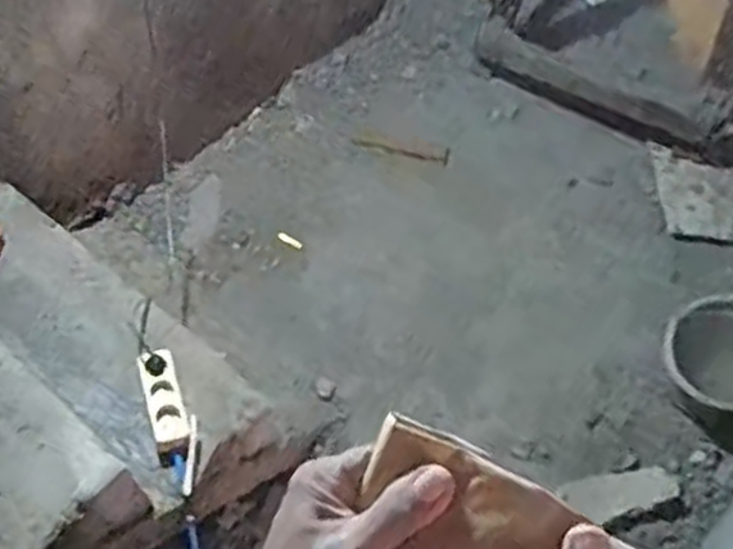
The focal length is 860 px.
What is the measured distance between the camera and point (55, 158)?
5.672 feet

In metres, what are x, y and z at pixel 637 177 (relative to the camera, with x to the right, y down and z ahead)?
(0.628, -0.227, 2.144)

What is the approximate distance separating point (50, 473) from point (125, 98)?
3.220ft

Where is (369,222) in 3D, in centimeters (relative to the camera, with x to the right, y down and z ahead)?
(0.1, -12.3, 206.6)

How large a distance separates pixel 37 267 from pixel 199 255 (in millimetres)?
481

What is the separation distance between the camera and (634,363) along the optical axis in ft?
6.01

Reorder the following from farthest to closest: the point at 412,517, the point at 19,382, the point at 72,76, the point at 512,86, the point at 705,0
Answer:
the point at 512,86
the point at 705,0
the point at 72,76
the point at 19,382
the point at 412,517

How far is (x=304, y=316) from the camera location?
1.89m

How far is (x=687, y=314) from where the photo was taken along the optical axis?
175.0 centimetres

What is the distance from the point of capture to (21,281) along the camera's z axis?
1464mm

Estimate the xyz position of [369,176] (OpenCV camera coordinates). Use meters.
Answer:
(0.001, -0.243, 2.158)

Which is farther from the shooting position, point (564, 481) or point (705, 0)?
point (705, 0)

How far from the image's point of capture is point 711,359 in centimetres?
172.9

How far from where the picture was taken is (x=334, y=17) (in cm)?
227.8

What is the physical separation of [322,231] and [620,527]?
0.89 metres

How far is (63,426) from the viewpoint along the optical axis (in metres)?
1.09

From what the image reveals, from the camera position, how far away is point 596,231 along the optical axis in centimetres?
205.2

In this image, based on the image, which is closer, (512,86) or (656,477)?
(656,477)

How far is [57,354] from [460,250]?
989mm

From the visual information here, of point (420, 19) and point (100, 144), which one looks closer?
point (100, 144)

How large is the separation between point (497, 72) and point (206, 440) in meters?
1.40

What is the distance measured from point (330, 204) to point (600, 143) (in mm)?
680

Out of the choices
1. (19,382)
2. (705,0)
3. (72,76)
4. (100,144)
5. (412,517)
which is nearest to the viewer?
(412,517)
